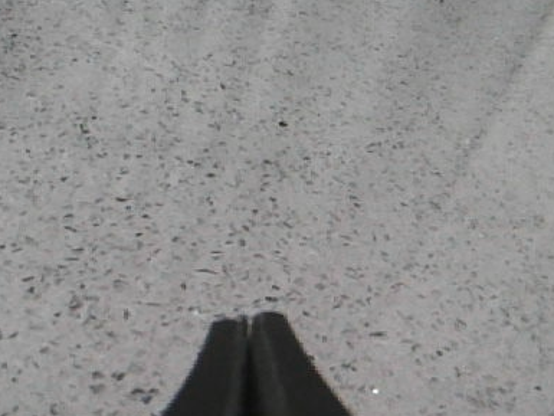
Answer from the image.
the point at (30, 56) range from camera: 9in
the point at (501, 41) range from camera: 14in
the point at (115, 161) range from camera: 8in
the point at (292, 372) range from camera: 4in
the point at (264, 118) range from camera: 10in
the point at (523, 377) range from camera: 7in
